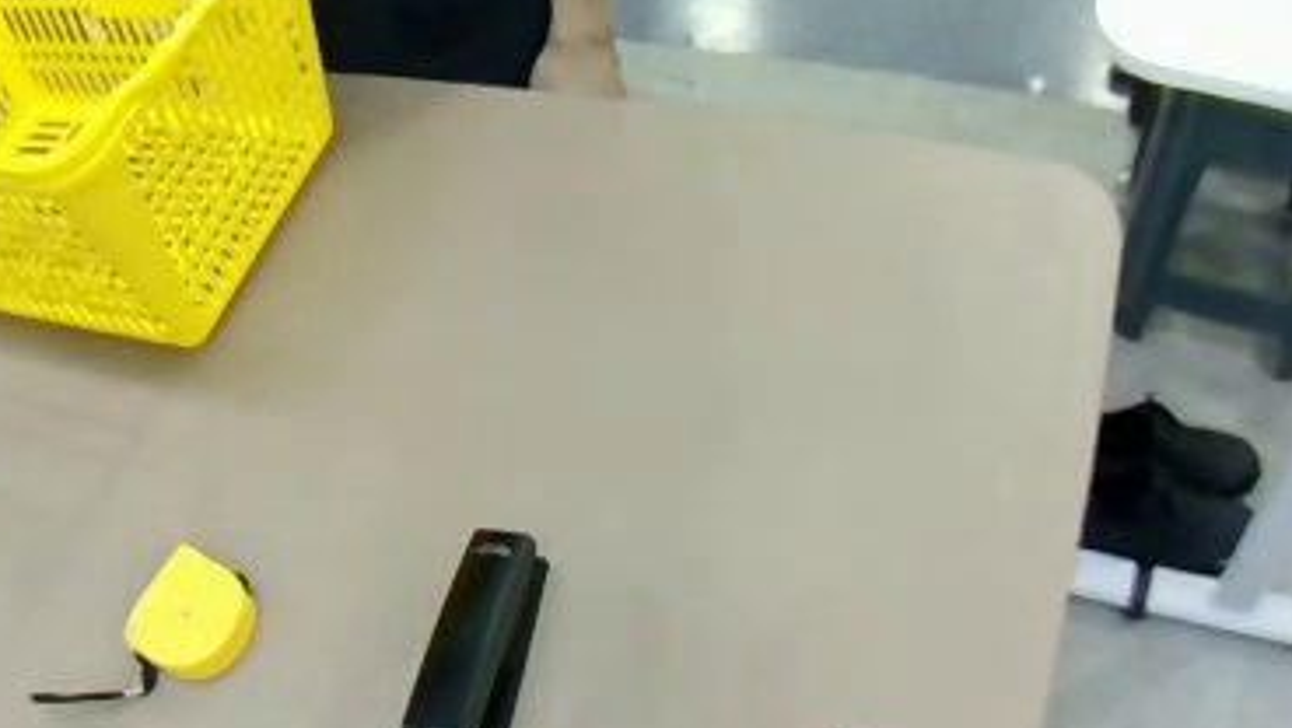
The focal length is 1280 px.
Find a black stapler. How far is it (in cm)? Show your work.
Position in the image: (477, 649)
Edge pixels: (427, 652), (519, 674)
Size in pixels = √((519 − 427)² + (674 − 652)²) = 95 px
Real size ≈ 4.0 cm
Depth = focal length × real size / size in pixels = 1280 × 4.0 / 95 = 53.9 cm
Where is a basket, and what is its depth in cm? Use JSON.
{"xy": [50, 99], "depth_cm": 91.1}
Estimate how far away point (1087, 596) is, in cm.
141.1
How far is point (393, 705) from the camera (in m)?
0.575
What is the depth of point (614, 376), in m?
0.651
